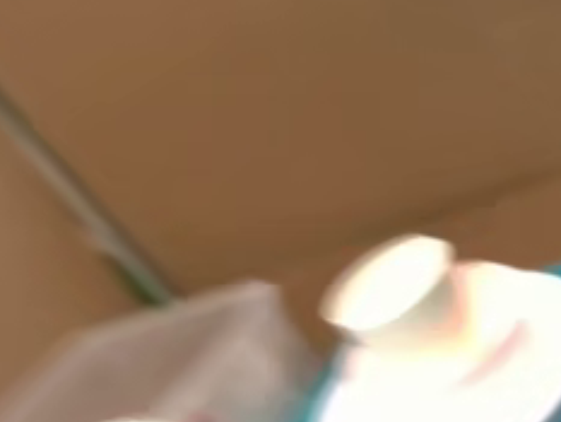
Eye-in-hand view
Looking through the camera, the plate at (x=463, y=384) is about 0.418 meters away.
Looking through the camera, the spot at pixel (x=25, y=355) is about 1.089 meters away.
Looking through the camera, the spot at pixel (x=412, y=119) is about 0.739 meters away.
Looking through the camera, the spot at pixel (x=502, y=131) is about 0.695 meters away.
Looking through the camera, the spot at pixel (x=10, y=104) is about 1.074 meters away.
Looking through the camera, the spot at pixel (x=526, y=182) is about 0.703 meters away.
